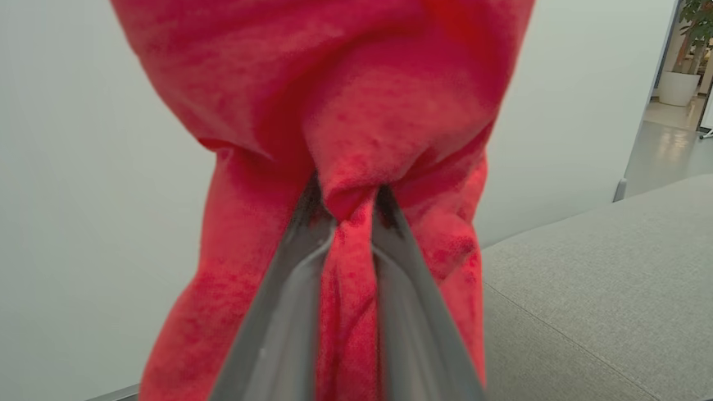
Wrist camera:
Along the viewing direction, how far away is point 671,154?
About 313.8 centimeters.

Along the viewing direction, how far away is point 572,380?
About 48.3 centimeters.

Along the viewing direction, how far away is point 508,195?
About 110.9 centimeters.

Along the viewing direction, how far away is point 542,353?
About 51.6 centimeters.

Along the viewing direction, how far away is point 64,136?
About 50.1 centimeters.

